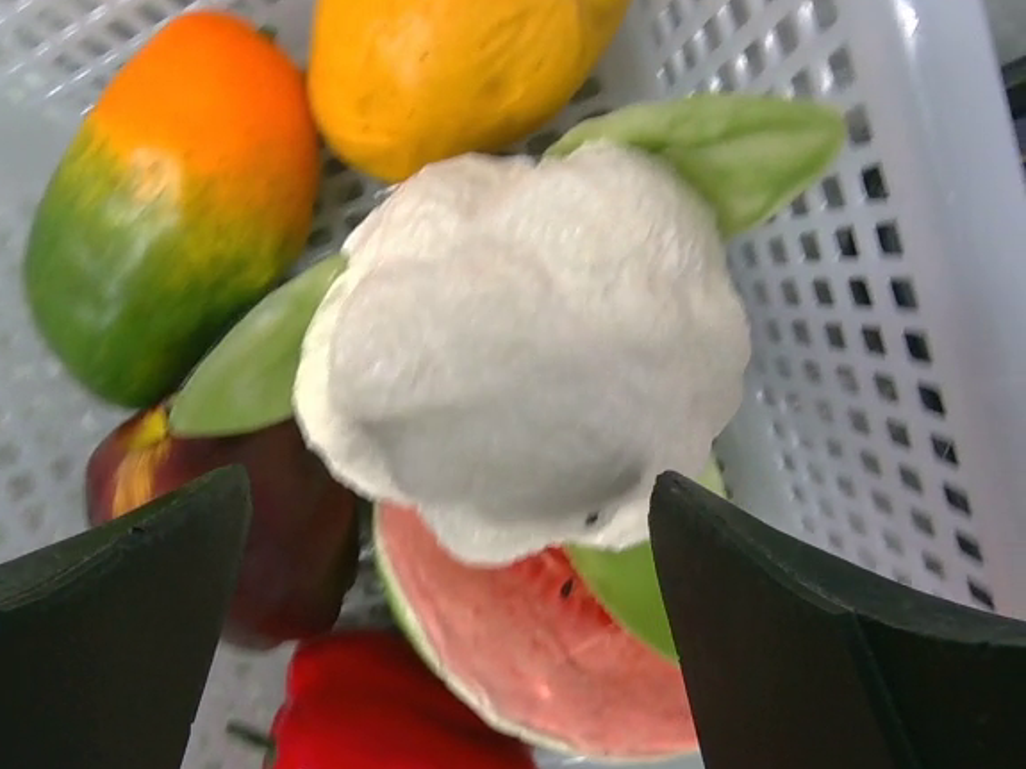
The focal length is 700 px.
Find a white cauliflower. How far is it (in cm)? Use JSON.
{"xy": [529, 341], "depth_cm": 14.0}
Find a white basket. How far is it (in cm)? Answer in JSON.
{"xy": [877, 445], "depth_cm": 15.0}
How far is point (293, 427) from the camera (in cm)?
19.8
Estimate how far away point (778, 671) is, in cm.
8.8
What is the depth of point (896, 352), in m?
0.132
